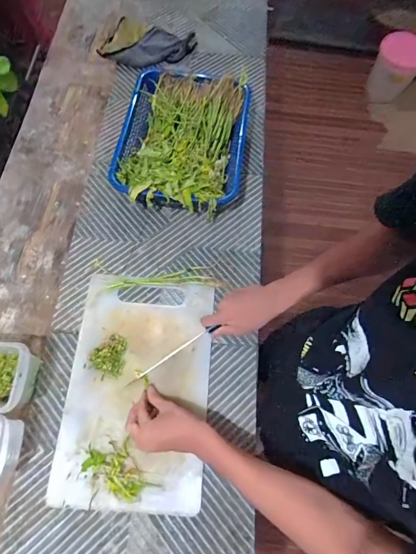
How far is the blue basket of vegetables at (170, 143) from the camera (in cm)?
72.4
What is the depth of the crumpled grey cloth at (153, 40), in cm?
86.0
